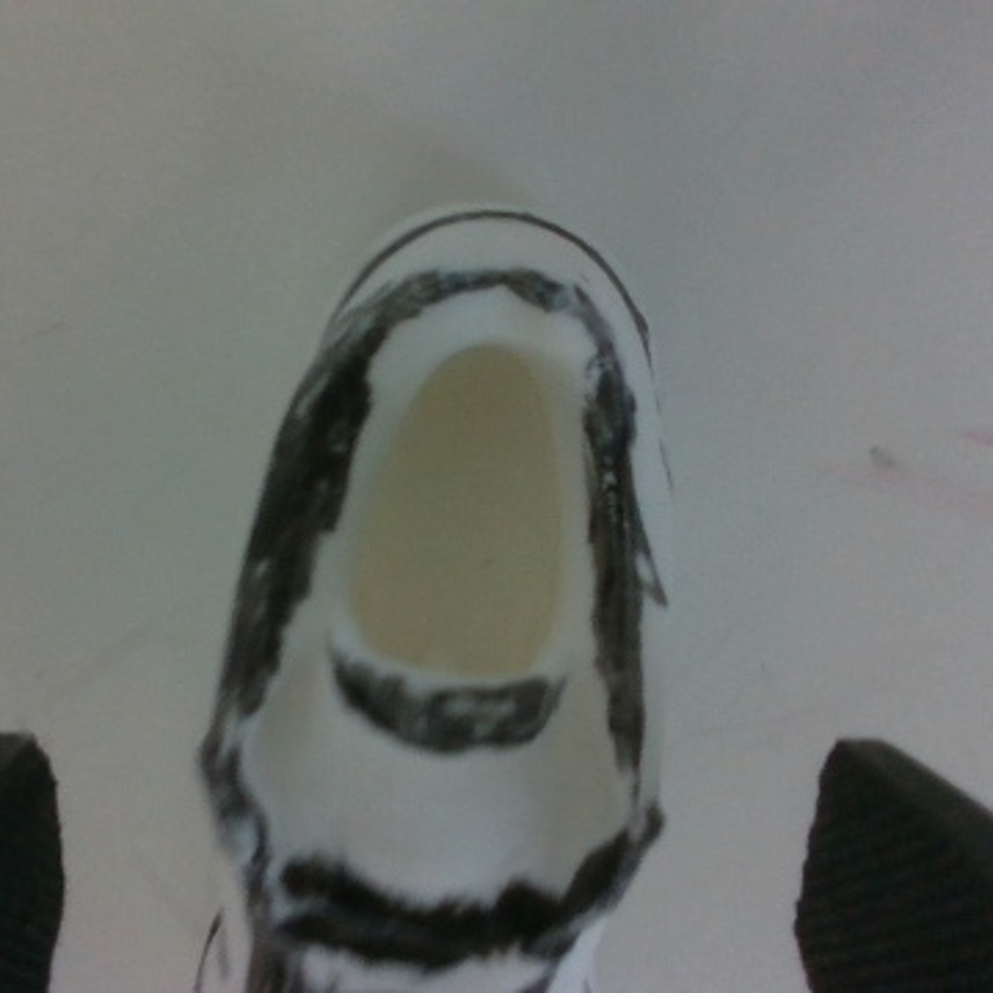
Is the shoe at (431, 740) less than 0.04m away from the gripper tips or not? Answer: Yes
